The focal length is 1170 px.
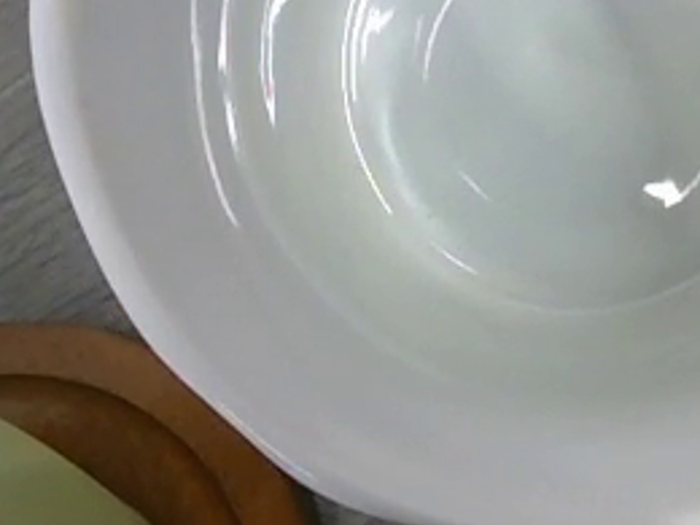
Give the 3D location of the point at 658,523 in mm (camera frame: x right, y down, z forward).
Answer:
(26, 22, 94)

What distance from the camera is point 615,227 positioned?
0.402 feet

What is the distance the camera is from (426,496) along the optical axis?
0.099m

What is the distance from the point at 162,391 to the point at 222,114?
4.64 inches

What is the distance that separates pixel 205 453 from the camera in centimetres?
21.7

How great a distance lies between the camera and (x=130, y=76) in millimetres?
104

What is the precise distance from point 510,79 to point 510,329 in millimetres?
28

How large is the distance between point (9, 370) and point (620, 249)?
5.53 inches

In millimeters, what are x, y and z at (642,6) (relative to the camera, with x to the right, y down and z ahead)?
(31, -28, 124)

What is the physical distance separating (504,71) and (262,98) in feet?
0.090

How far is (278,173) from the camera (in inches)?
4.54

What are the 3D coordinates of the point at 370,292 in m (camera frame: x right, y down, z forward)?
(0.002, 0.003, 0.116)

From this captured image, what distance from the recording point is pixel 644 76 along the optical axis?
124 millimetres

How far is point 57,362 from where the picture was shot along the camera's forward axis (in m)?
0.226

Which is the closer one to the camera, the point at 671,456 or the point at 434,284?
the point at 671,456

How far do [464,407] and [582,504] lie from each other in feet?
0.052

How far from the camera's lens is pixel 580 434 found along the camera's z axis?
0.103 m

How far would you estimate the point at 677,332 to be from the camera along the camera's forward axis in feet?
0.370

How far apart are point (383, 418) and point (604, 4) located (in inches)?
2.06

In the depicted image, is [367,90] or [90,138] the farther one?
[367,90]
